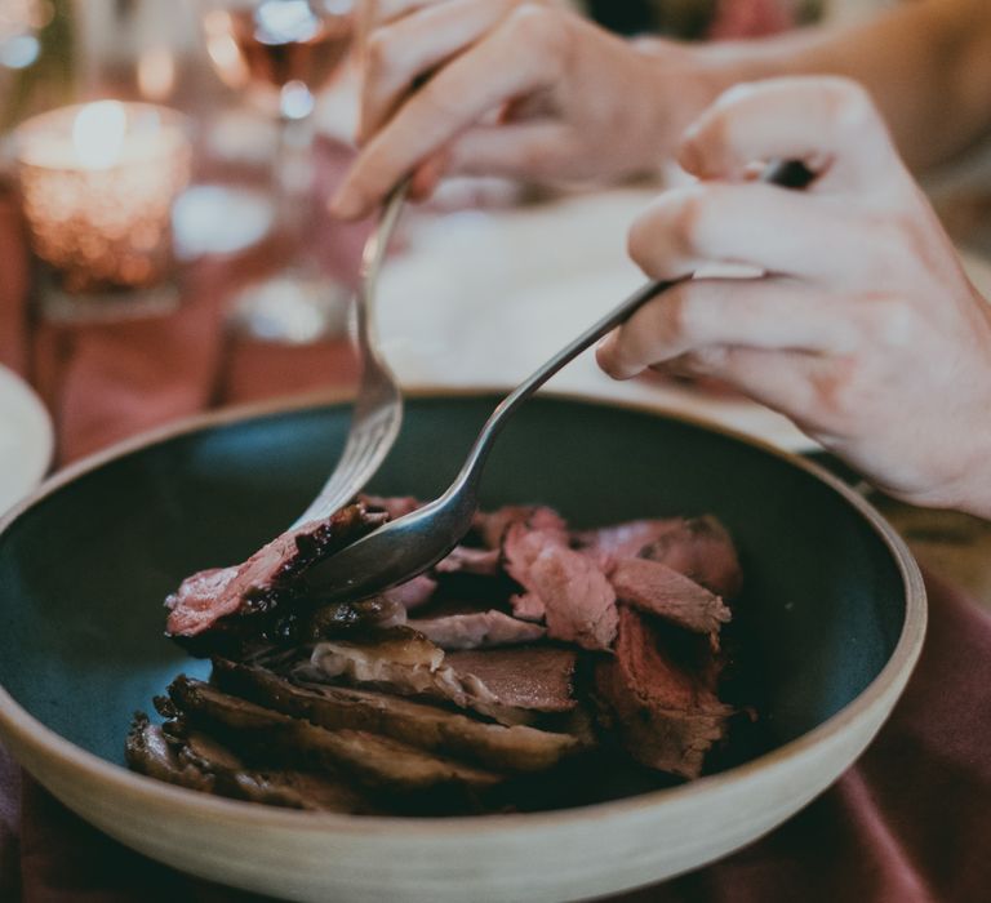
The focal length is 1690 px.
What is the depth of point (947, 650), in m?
0.49
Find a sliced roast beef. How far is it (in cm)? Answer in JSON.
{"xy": [399, 720], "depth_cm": 41.3}
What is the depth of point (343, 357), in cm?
72.2
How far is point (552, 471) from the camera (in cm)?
55.6
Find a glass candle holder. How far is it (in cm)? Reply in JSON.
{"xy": [102, 196], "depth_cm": 73.0}
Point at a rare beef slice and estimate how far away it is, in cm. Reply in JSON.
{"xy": [658, 699], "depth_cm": 43.4}
